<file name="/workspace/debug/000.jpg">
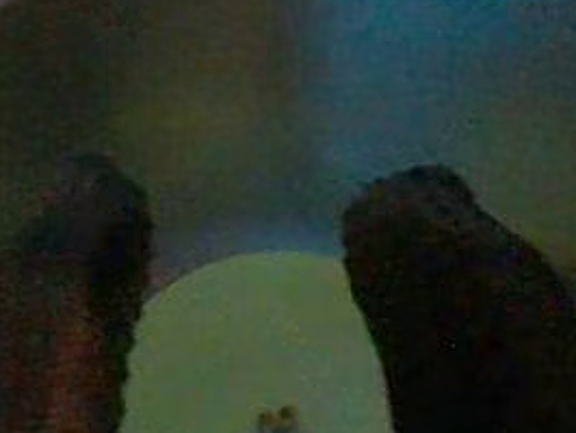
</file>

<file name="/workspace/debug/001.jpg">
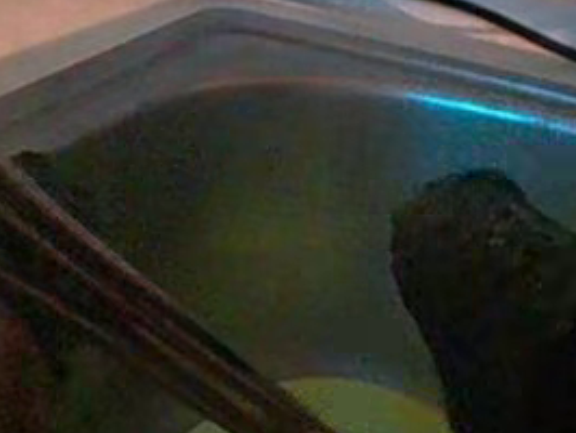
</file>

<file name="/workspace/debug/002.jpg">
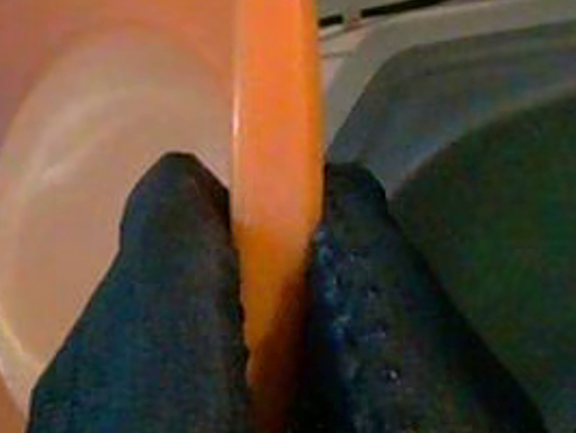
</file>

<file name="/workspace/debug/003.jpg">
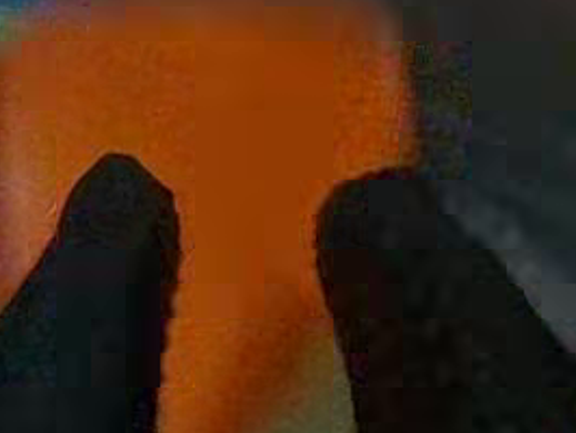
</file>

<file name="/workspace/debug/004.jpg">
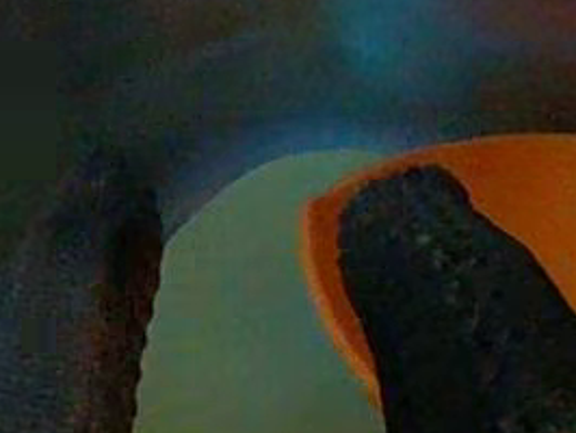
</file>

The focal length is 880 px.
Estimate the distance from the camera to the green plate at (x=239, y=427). Around 31.7 centimetres
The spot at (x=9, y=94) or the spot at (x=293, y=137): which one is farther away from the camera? The spot at (x=293, y=137)
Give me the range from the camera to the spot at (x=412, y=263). Around 8.7 centimetres
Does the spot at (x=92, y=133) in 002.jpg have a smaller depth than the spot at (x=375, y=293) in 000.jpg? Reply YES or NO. NO
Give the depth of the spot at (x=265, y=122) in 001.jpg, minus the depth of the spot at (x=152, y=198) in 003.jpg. 27.8 centimetres
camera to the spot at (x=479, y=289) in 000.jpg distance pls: Around 7.7 centimetres
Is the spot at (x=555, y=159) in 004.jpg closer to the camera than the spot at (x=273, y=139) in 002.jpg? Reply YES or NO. NO
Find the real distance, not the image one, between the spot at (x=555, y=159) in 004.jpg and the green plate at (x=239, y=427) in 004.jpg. Around 17.3 centimetres
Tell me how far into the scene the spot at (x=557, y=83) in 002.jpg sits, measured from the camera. Around 35.5 centimetres
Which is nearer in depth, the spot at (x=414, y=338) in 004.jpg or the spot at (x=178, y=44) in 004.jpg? The spot at (x=414, y=338) in 004.jpg
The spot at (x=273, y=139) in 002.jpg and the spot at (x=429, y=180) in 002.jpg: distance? Around 27.9 centimetres
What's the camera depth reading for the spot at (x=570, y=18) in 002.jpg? Around 38.4 centimetres
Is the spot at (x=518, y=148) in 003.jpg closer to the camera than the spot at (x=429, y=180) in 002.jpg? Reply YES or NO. YES
